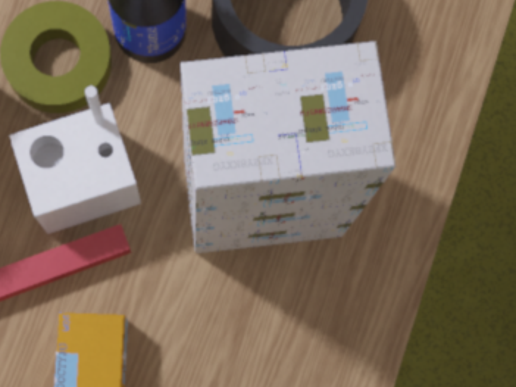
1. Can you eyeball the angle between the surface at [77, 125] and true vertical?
90°
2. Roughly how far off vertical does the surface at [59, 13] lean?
90°
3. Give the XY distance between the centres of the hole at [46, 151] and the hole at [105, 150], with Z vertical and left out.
3.4 centimetres
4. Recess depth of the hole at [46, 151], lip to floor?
1.8 centimetres
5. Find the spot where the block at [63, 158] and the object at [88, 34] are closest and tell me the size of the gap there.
2.0 centimetres
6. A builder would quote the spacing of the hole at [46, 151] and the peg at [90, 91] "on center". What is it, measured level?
3.6 centimetres
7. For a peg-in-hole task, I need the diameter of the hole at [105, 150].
0.9 centimetres
